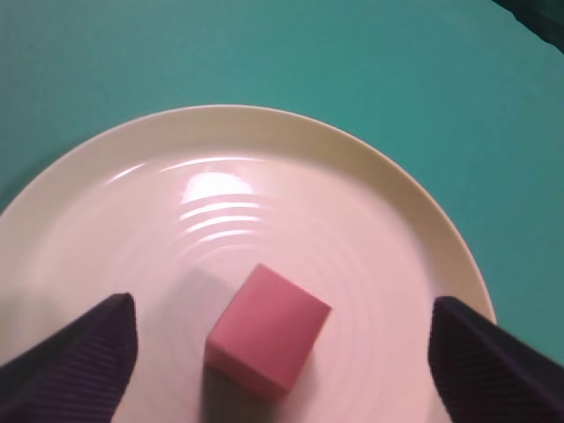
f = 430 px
straight-line distance the reddish-pink cube block at (269, 334) to the cream plate at (353, 149) (cm): 10.3
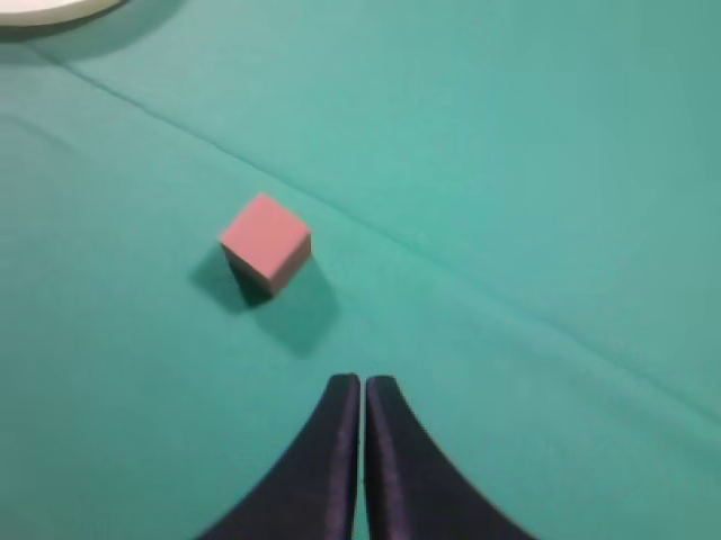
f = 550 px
straight-line distance the point at (421, 414) to the point at (700, 19) (cm): 30.6
